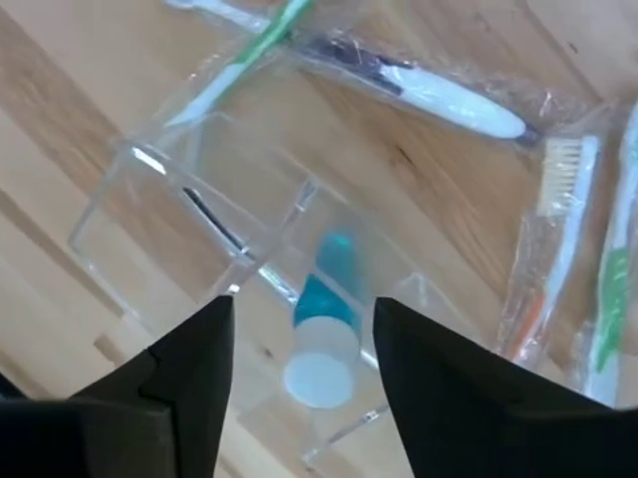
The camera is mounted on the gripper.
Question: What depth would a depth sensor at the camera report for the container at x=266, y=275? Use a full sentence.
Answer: In this image, the depth of the container at x=266, y=275 is roughly 9.2 inches.

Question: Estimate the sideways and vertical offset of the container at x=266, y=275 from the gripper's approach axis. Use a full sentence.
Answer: Move the gripper 0.4 inches to the left and 1.7 inches down.

